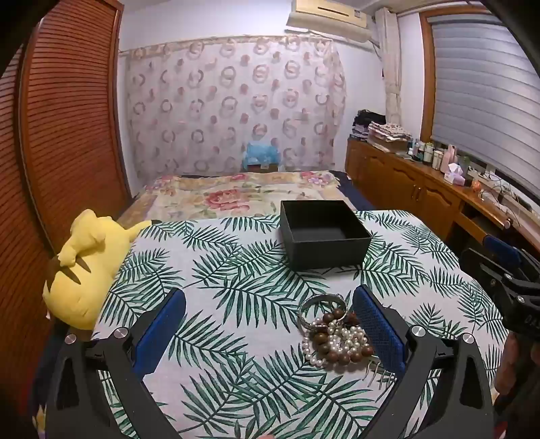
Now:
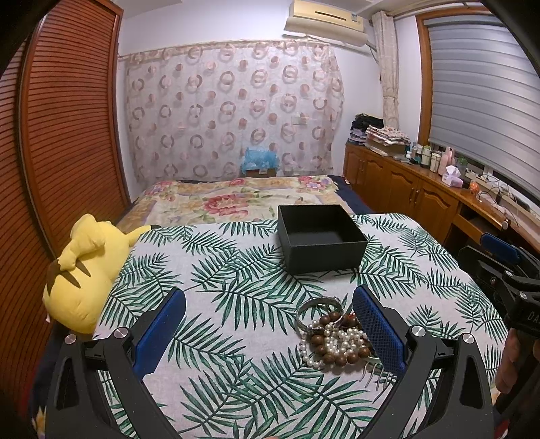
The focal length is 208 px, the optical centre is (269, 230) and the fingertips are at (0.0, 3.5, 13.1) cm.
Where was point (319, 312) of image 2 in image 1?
[322, 309]
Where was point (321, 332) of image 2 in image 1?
[325, 330]
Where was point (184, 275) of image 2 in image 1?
[185, 271]
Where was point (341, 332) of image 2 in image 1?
[344, 330]
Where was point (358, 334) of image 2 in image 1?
[361, 332]
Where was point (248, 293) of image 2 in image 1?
[250, 290]
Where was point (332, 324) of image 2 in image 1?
[336, 322]
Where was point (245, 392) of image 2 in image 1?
[247, 391]
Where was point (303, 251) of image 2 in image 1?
[306, 247]
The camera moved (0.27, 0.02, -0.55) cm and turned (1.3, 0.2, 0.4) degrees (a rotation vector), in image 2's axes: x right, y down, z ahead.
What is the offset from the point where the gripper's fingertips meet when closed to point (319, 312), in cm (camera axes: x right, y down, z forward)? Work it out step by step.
Match in image 1: (322, 309)
Lens distortion: small
Without the rotation = (322, 309) rotated by (-1.3, -0.2, -0.4) degrees = (322, 314)
Shift in x = 322 - 319 = 3 px, too small to triangulate
Depth ≈ 26.0 cm
Right of the camera ≈ 6.7 cm
Down from the camera ≈ 11.2 cm
Offset = (right, down, depth) - fingertips = (6.7, 11.2, 26.0) - (0.0, 3.5, 13.1) = (6.7, 7.7, 12.9) cm
If I closed now, would that point be between the fingertips? no
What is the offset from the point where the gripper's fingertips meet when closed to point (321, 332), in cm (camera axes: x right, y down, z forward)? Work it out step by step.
Match in image 1: (325, 330)
Lens distortion: too large to triangulate
Depth ≈ 21.7 cm
Right of the camera ≈ 6.1 cm
Down from the camera ≈ 12.0 cm
Offset = (right, down, depth) - fingertips = (6.1, 12.0, 21.7) - (0.0, 3.5, 13.1) = (6.1, 8.5, 8.6) cm
If I closed now, would that point be between the fingertips? no
